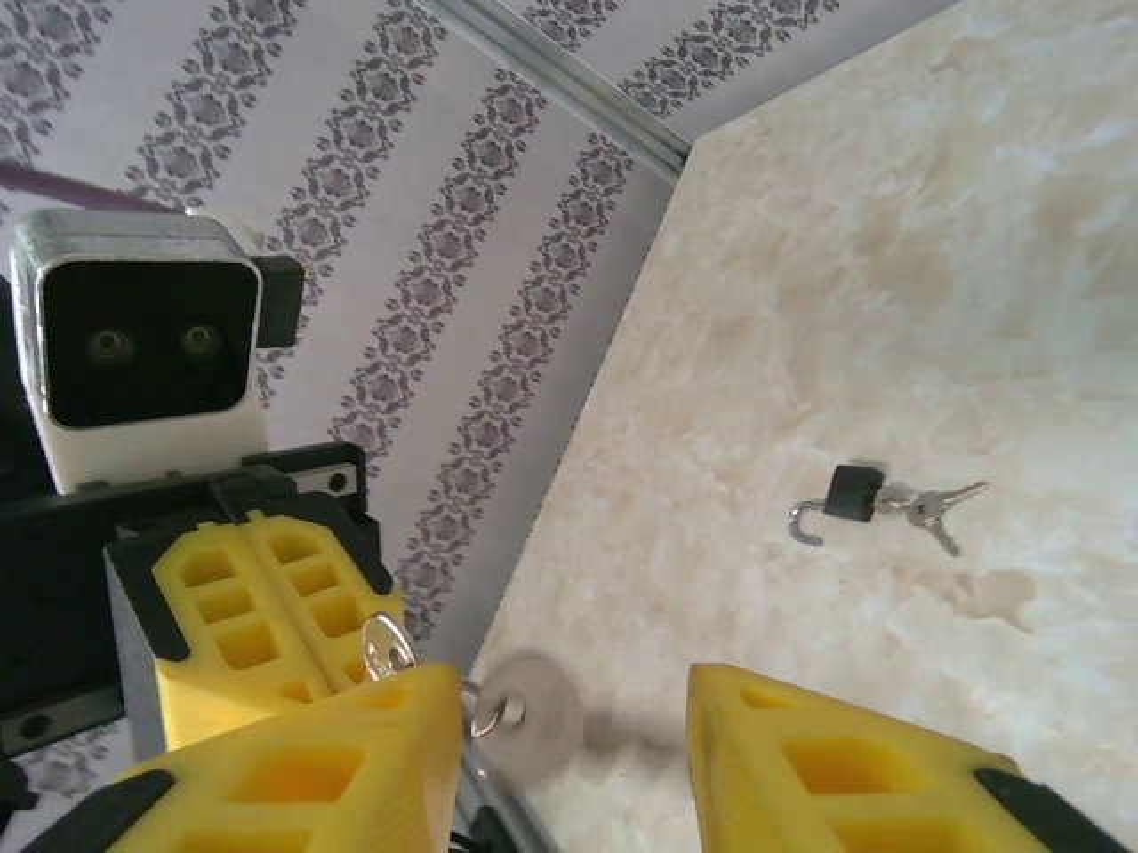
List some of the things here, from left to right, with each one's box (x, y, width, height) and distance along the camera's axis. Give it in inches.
- silver key: [361, 611, 57, 70]; 5.7 in
- black padlock: [823, 466, 63, 56]; 16.0 in
- silver key: [875, 483, 39, 32]; 15.5 in
- silver key: [905, 482, 84, 76]; 14.7 in

